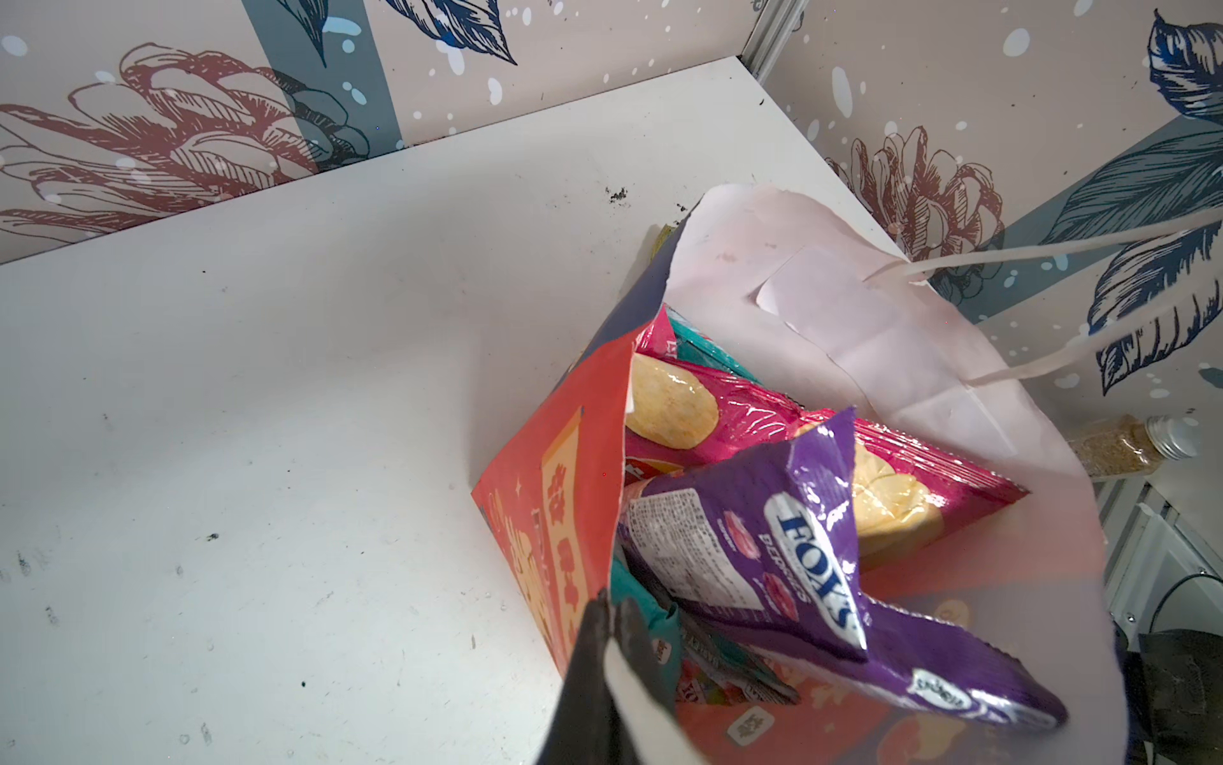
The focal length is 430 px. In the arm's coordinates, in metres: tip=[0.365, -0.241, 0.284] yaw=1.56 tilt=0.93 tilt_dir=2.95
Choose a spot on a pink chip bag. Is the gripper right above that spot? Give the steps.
Pink chip bag: pixel (762, 410)
Spot straight below the gripper: (521, 602)
Error right in the picture ≈ 0.085 m
Error up in the picture ≈ 0.074 m
Picture right, in the arm's axes = (cos(yaw), sin(yaw)) = (cos(1.56), sin(1.56)) = (0.011, 1.000)
Picture up, in the arm's axes = (-sin(yaw), cos(yaw)) = (-1.000, 0.011)
Move = error right * picture right + error up * picture up = 0.085 * (0.011, 1.000) + 0.074 * (-1.000, 0.011) = (-0.073, 0.086) m
New position = tip + move = (0.365, -0.241) + (-0.073, 0.086) = (0.292, -0.155) m
Length of the move = sqrt((-0.073)^2 + 0.086^2) = 0.113 m
Lined up (within 0.02 m)? 0.113 >= 0.02, so no
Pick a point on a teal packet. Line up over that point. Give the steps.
Teal packet: pixel (698, 348)
Spot straight below the gripper: (521, 602)
Error right in the picture ≈ 0.068 m
Error up in the picture ≈ 0.112 m
Picture right, in the arm's axes = (cos(yaw), sin(yaw)) = (cos(1.56), sin(1.56)) = (0.011, 1.000)
Picture up, in the arm's axes = (-sin(yaw), cos(yaw)) = (-1.000, 0.011)
Move = error right * picture right + error up * picture up = 0.068 * (0.011, 1.000) + 0.112 * (-1.000, 0.011) = (-0.111, 0.069) m
New position = tip + move = (0.365, -0.241) + (-0.111, 0.069) = (0.254, -0.172) m
Length of the move = sqrt((-0.111)^2 + 0.069^2) = 0.131 m
Already lined up (within 0.02 m)? 0.131 >= 0.02, so no
